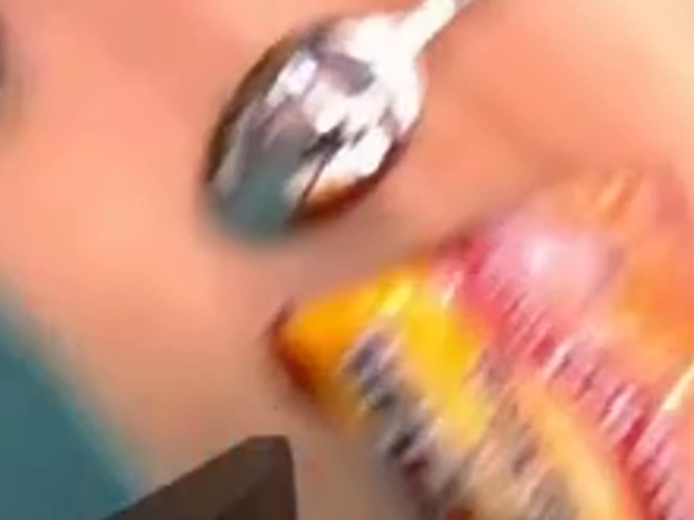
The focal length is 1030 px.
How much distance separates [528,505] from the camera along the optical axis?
0.22 metres

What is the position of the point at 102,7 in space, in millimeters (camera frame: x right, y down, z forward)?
(-57, -61, 268)

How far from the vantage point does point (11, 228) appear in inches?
10.29

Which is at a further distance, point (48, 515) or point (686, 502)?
point (48, 515)

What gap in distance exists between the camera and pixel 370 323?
22.8cm

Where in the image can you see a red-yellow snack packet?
[563,496]

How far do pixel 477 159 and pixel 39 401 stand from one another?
12.2cm

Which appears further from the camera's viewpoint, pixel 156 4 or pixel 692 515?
pixel 156 4

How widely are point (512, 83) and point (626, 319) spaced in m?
0.07

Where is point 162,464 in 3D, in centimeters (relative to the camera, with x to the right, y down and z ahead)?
(-4.3, 5.0, 25.8)

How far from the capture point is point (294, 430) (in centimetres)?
26.2

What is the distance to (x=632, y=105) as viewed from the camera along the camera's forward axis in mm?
276

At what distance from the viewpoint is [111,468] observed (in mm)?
252

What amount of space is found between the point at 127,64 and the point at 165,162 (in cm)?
2.5

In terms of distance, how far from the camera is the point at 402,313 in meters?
0.23

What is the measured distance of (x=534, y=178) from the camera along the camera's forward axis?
0.27m

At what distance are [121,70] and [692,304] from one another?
0.500ft
